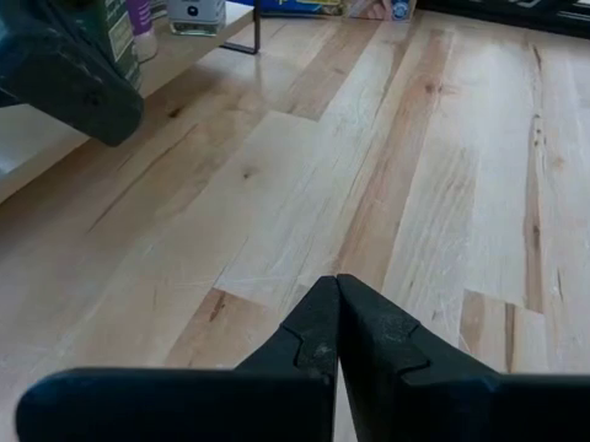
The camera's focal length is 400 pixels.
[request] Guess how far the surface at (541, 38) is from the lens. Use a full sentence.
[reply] The camera sees the surface at (541, 38) at a depth of 49 cm.
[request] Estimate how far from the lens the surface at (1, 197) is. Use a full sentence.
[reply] The surface at (1, 197) lies at roughly 21 cm from the camera.
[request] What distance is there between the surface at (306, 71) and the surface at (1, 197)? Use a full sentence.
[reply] The surface at (306, 71) and the surface at (1, 197) are 29 cm apart.
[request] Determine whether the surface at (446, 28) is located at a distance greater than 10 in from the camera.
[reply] Yep
